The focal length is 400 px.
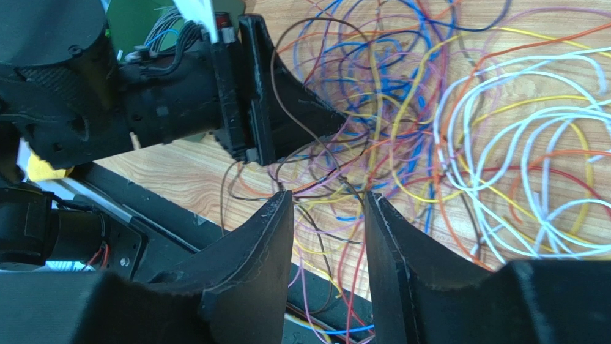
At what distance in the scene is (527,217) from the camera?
24.3cm

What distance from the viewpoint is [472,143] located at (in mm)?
273

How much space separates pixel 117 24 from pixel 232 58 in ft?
1.257

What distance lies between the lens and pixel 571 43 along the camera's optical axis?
247 mm

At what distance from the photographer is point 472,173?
0.882ft

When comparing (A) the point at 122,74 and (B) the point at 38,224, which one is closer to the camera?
(A) the point at 122,74

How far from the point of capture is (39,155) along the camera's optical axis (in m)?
0.229

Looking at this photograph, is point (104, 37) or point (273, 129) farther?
point (273, 129)

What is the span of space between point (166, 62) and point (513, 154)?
0.234 m

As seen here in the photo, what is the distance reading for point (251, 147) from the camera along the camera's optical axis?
0.273 m

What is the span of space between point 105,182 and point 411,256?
23.17 inches

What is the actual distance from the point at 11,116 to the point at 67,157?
4.0cm

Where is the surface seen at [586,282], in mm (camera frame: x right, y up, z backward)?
(24, -9, -32)

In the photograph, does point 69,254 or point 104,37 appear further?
point 69,254

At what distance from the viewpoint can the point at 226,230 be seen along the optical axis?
410mm

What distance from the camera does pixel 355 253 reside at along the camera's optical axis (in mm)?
314

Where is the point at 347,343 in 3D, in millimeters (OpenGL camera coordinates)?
(32, -130, -303)

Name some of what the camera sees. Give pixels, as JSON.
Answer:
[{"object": "cables", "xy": [539, 140]}]
